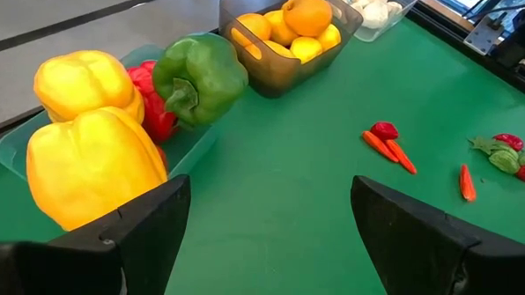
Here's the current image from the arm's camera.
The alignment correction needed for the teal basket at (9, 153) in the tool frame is 20 centimetres left and 3 centimetres down.
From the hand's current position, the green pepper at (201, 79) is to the left.
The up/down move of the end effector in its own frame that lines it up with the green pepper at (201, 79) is 2 centimetres up.
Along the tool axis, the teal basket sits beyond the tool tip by 11 centimetres.
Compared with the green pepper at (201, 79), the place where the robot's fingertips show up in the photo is lower.
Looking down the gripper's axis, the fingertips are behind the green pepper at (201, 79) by 13 centimetres.
